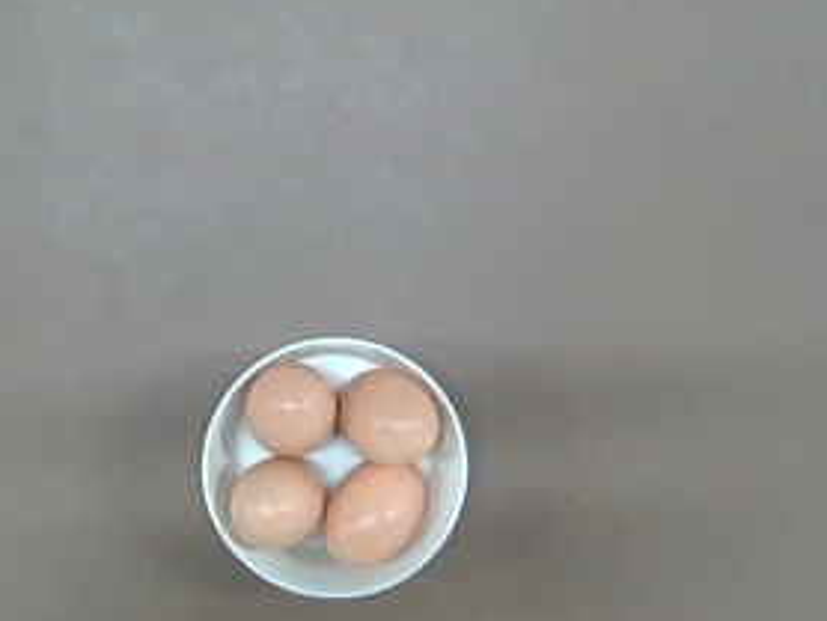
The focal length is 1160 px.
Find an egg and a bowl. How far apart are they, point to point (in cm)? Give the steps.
Egg: at (376, 506), depth ≈ 51.7 cm
Bowl: at (304, 571), depth ≈ 53.0 cm
Offset in the image plane ≈ 4.6 cm
Depth offset = 53.0 − 51.7 = 1.3 cm
Total distance = √(offset in the image plane² + depth offset²) = √(4.6² + 1.3²) = 4.8 cm
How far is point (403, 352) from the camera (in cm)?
56.2
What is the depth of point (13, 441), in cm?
56.0
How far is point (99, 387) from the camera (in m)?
0.559
